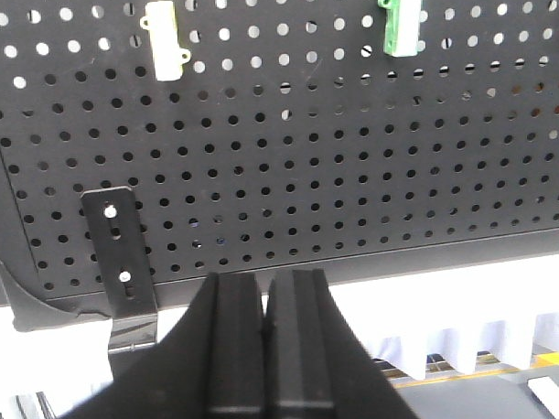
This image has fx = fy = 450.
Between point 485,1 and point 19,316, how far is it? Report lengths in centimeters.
around 34.6cm
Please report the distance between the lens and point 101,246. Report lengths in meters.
around 0.278m
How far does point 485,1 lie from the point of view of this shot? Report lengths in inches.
around 10.3in
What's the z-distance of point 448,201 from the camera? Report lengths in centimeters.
around 31.1cm
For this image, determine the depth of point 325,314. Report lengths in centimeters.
around 9.2cm
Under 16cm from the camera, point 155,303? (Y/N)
N
